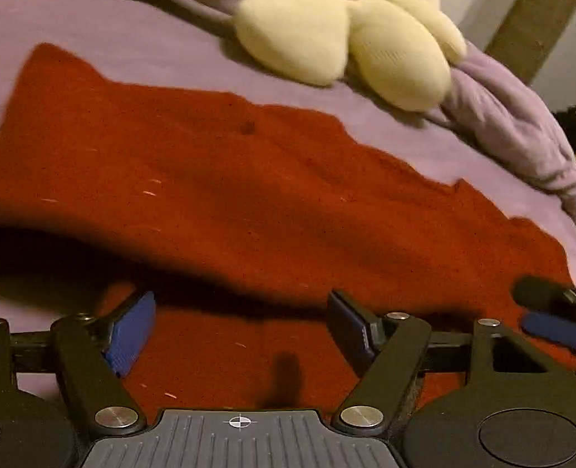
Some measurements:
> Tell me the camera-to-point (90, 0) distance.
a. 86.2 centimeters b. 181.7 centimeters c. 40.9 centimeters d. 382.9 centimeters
c
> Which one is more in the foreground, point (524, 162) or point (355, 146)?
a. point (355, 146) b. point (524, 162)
a
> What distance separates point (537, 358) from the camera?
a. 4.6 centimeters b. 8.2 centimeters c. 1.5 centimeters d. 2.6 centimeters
b
